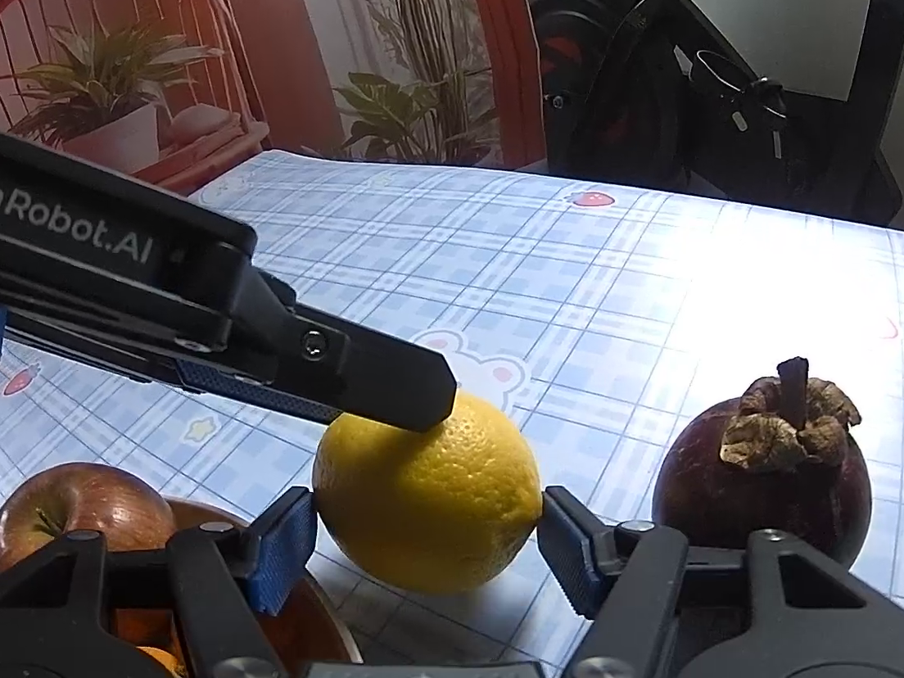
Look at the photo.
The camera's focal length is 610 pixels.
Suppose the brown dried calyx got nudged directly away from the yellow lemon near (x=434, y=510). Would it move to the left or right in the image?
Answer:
right
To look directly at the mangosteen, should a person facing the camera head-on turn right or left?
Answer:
left
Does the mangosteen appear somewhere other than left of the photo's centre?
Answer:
yes
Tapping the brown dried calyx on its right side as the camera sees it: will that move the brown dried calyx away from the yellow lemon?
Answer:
no
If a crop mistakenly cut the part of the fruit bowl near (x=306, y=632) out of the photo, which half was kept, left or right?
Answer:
right
